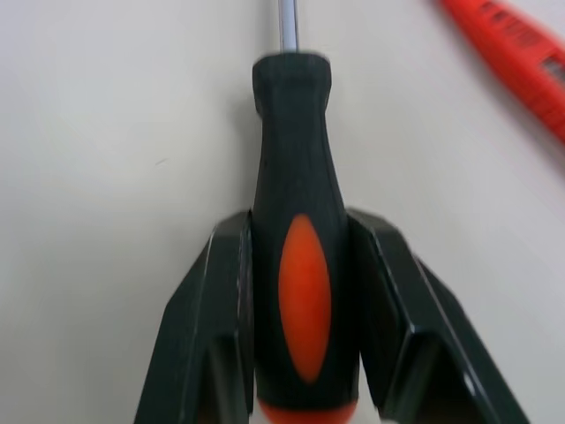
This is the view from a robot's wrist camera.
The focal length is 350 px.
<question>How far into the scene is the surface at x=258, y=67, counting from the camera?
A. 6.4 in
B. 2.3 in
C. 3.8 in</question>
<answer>C</answer>
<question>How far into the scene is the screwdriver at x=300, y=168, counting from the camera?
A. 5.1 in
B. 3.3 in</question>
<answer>B</answer>
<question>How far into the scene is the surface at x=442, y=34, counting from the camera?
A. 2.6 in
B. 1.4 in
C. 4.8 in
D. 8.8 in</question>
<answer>C</answer>
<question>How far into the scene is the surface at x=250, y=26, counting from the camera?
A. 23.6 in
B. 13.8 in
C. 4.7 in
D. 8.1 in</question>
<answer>C</answer>
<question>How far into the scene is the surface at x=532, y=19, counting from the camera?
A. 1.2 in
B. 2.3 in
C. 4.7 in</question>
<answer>C</answer>
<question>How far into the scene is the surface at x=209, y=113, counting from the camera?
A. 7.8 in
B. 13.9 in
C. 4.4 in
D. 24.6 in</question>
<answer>C</answer>
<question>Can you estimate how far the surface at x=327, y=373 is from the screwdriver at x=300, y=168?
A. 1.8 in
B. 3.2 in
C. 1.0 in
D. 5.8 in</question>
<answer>A</answer>
